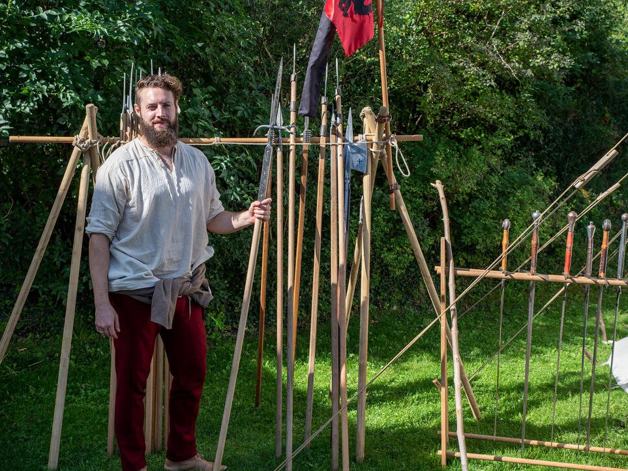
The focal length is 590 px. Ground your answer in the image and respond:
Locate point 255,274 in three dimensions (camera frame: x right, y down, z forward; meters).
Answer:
(-0.55, 0.37, 5.57)

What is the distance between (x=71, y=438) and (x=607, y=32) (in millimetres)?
8707

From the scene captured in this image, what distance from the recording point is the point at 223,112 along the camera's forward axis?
4953 mm

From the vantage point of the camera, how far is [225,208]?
5.03 metres

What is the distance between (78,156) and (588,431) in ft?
10.1

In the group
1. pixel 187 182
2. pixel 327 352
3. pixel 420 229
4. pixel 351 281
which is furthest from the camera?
pixel 420 229

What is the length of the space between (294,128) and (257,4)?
3456mm

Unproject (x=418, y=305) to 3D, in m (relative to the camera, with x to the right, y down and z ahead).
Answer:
(1.21, 0.81, 6.82)

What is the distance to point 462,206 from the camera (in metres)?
7.12

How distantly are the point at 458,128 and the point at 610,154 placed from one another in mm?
4286

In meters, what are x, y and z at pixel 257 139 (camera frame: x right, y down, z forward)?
(-0.30, -0.50, 3.08)

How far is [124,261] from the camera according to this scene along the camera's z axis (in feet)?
8.35

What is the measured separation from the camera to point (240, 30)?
16.1ft

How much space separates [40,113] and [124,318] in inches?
94.1

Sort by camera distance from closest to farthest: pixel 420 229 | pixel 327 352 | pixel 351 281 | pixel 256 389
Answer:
pixel 351 281 → pixel 256 389 → pixel 327 352 → pixel 420 229

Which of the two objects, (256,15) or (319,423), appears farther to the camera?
(256,15)

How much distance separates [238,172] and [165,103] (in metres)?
2.31

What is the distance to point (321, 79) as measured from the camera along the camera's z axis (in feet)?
9.58

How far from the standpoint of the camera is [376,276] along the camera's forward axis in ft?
21.6

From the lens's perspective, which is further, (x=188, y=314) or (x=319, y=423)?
(x=319, y=423)

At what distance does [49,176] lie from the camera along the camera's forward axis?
4.73 m

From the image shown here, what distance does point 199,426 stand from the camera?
371cm
